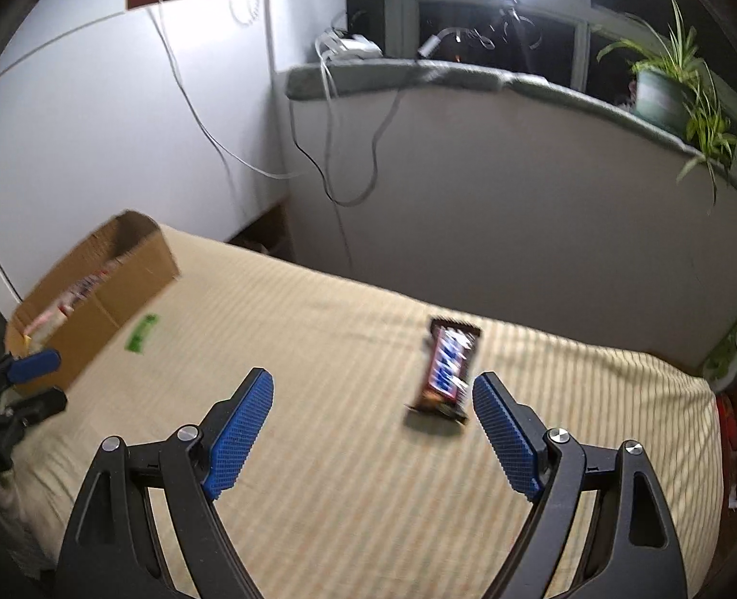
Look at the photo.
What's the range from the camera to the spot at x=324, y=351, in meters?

0.218m

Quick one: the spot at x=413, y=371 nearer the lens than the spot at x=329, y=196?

yes

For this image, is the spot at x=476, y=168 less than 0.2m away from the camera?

no

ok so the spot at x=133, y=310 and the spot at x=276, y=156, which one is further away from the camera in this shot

the spot at x=276, y=156

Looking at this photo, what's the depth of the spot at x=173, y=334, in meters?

0.230m

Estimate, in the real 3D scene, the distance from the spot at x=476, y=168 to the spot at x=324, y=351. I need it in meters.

0.399m

